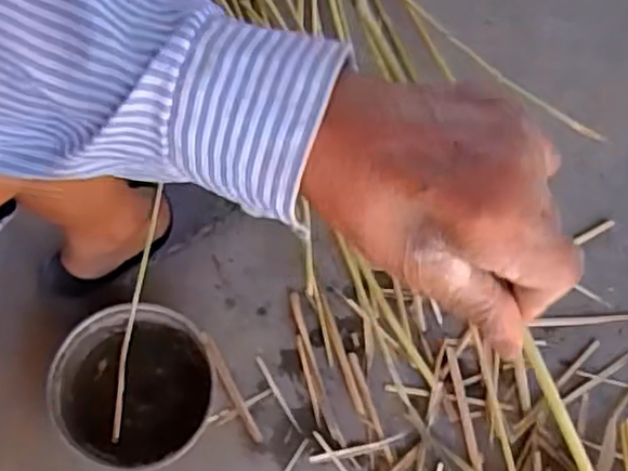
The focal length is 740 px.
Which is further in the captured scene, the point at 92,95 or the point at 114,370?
the point at 114,370

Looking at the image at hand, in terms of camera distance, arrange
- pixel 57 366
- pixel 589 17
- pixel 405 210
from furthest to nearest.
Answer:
pixel 589 17 → pixel 57 366 → pixel 405 210

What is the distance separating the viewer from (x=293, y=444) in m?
0.792

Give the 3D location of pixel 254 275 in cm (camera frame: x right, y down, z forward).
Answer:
(-6.8, 4.6, 84.9)

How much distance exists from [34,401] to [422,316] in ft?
1.405

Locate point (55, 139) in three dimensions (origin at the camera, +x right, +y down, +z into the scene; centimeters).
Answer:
(-11.3, -4.2, 31.8)

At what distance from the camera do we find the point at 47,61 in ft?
0.960

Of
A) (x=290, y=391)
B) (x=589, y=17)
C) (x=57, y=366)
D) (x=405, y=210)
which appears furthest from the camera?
(x=589, y=17)

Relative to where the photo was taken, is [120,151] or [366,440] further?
[366,440]

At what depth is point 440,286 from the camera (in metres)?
0.295

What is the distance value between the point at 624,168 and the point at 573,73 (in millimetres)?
135

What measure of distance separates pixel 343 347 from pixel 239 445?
0.154 metres

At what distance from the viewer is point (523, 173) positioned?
0.881 feet

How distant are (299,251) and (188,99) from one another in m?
0.569

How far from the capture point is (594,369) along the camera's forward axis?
0.837m

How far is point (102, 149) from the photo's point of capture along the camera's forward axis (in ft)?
0.984

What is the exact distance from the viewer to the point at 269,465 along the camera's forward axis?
78.2 cm

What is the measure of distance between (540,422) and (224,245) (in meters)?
0.396

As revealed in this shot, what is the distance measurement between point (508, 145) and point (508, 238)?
0.119 feet

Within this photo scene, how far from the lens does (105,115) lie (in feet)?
0.971

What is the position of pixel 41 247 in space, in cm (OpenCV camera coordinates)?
(-29.7, 1.3, 79.8)

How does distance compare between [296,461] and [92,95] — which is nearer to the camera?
[92,95]

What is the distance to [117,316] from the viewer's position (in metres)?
0.745
